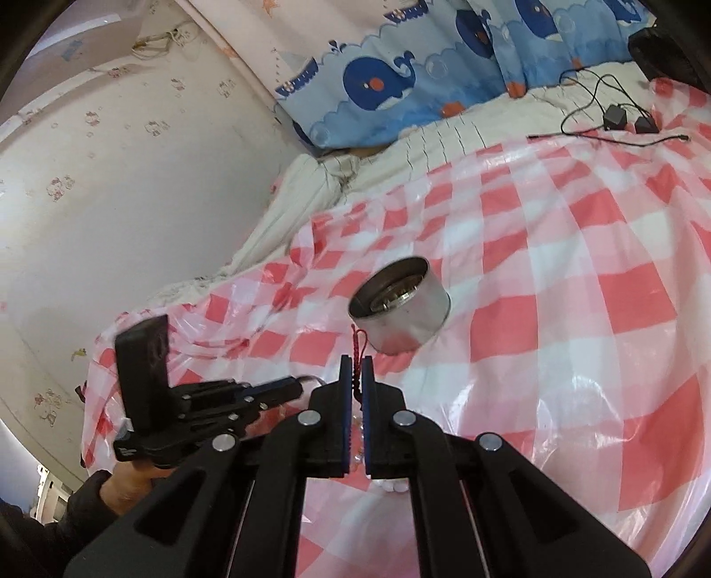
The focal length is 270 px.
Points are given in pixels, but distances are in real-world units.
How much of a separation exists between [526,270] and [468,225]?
0.144 metres

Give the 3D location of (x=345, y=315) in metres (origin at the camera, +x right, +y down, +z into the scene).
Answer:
(-0.016, 0.022, 0.351)

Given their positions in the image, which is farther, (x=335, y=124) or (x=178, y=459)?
(x=335, y=124)

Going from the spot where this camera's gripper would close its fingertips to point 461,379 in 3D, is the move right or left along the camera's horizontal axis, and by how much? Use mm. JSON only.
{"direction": "right", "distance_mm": 75}

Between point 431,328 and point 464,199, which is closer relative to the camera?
point 431,328

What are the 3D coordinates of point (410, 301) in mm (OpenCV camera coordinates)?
(46, 3, 234)

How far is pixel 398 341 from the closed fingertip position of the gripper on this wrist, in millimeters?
127

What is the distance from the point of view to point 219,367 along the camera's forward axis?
1.490 ft

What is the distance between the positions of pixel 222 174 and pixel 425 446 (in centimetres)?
131.1

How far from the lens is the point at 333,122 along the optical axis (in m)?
0.879

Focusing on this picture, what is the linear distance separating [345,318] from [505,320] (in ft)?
0.676

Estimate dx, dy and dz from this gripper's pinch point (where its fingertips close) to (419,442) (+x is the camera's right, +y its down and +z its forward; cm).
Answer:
(1.6, 0.3, -6.2)

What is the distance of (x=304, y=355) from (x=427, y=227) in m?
0.261

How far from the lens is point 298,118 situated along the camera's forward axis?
89.1cm

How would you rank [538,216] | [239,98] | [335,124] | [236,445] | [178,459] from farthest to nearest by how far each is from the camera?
1. [239,98]
2. [335,124]
3. [538,216]
4. [178,459]
5. [236,445]

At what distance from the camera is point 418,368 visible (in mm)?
218

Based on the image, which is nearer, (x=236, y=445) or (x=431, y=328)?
(x=236, y=445)

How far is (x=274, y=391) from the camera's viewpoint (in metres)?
0.216

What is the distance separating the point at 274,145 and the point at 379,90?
606mm

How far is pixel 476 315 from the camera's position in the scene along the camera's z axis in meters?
0.213

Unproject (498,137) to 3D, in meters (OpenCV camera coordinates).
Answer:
(0.317, -0.361, 0.477)

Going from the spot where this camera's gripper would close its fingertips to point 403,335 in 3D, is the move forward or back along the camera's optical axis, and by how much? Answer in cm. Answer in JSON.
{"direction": "forward", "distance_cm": 11.7}

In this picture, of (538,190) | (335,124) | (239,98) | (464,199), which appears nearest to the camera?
(538,190)

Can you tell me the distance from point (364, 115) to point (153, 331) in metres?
0.963

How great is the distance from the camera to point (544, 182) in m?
0.278

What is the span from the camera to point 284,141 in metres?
1.126

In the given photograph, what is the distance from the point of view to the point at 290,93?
32.00 inches
